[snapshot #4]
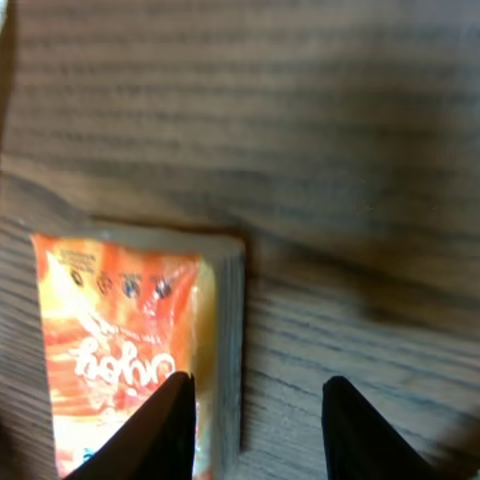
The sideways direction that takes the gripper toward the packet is left.
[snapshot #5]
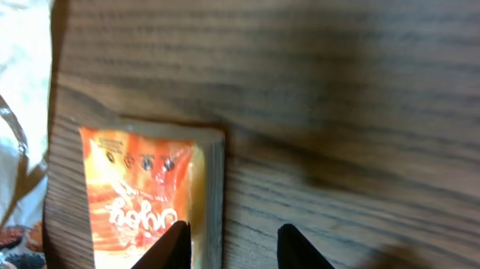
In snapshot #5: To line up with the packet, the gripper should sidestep left.
